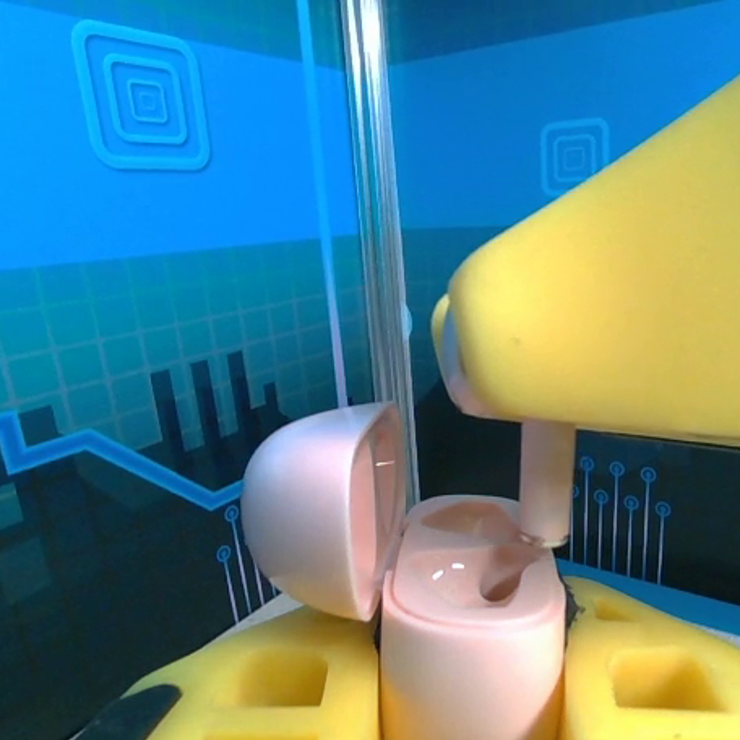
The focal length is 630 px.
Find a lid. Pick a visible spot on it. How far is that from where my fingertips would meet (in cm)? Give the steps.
Where the fingertips would meet: pixel (470, 620), depth ≈ 9.3 cm
Lid: pixel (323, 486), depth ≈ 6.8 cm
Forward = object depth - fingertip depth = 6.8 - 9.3 = -2.5 cm
Right of the fingertips ≈ -1.6 cm
Down from the fingertips ≈ -2.4 cm
Straight-line distance = √(forward² + right² + down²) = √((-2.5)² + (-1.6)² + (-2.4)²) = 3.8 cm
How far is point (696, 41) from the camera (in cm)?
57.4
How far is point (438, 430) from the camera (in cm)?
86.1
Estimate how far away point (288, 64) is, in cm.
67.8
